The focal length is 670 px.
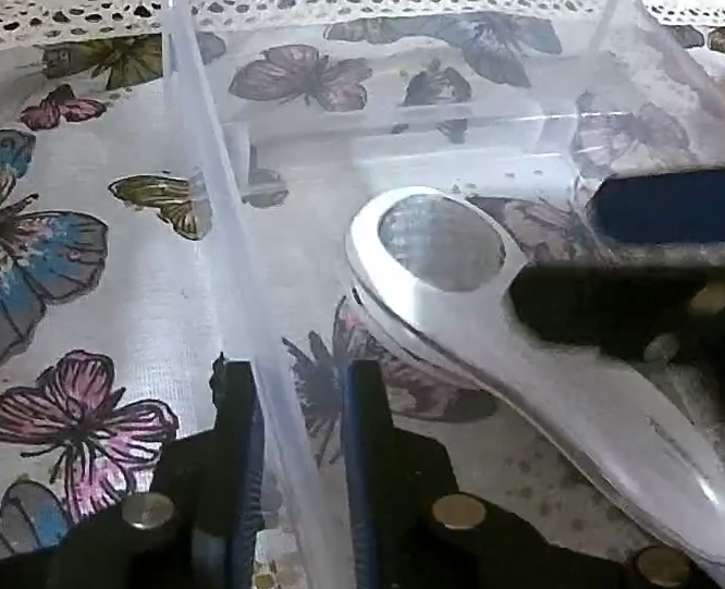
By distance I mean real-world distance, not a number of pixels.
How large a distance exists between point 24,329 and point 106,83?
0.348 feet

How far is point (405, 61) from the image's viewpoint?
0.211 m

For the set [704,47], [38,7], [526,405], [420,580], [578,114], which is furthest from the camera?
[704,47]

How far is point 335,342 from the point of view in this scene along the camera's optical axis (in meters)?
0.191

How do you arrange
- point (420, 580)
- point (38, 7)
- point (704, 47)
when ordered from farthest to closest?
1. point (704, 47)
2. point (38, 7)
3. point (420, 580)

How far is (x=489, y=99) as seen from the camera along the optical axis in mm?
236

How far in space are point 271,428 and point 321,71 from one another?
134 millimetres

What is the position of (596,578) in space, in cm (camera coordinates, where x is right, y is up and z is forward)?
(2.9, -3.6, 7.5)

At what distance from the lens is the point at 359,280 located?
177mm

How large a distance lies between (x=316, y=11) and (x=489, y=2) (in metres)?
0.058

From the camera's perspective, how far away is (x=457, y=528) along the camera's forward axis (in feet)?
0.258

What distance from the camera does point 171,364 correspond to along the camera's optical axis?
17.4 cm

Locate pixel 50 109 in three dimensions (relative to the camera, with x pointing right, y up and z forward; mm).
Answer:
(-113, 65, 216)

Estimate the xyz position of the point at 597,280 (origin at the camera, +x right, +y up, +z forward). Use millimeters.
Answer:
(44, 2, 120)

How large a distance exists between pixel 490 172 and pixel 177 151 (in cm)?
11.4

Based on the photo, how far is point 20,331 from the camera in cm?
17.0

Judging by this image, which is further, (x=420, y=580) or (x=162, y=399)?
(x=162, y=399)

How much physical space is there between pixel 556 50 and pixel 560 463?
0.461 ft

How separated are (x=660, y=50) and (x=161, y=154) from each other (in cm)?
17.7

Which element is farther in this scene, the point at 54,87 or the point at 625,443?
the point at 54,87

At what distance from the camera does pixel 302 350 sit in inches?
7.43

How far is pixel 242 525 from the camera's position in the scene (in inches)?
3.20

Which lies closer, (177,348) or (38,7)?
(177,348)
